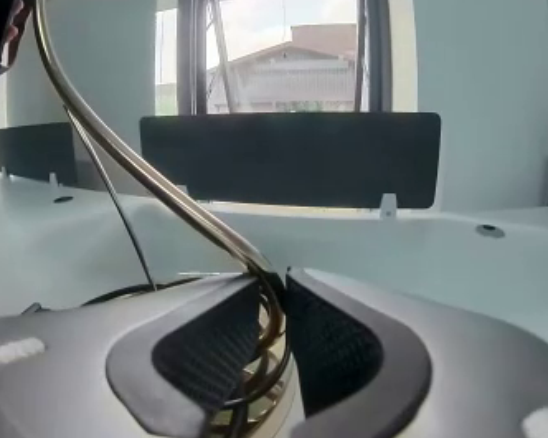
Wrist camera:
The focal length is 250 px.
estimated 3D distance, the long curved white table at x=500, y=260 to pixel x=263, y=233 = 46.6 centimeters
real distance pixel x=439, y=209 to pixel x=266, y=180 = 48.0 centimeters
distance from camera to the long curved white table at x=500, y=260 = 36.6 centimeters
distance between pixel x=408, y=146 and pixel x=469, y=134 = 21.4 centimeters
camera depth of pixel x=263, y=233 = 54.0 centimeters
